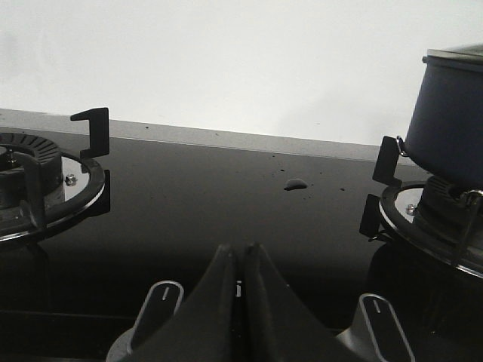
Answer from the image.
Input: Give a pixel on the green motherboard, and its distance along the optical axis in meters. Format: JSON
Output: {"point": null, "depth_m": null}
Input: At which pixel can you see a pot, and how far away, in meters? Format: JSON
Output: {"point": [449, 112], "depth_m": 0.28}
